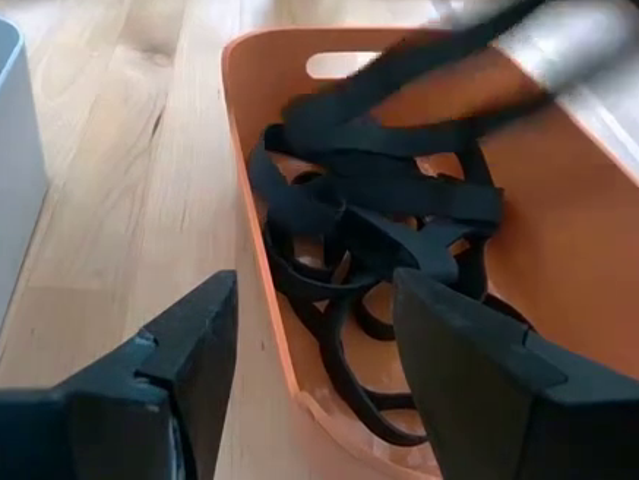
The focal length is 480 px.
end effector to the orange basket at <604, 270> axial - 8 cm
the orange basket at <604, 270> lateral side - Right
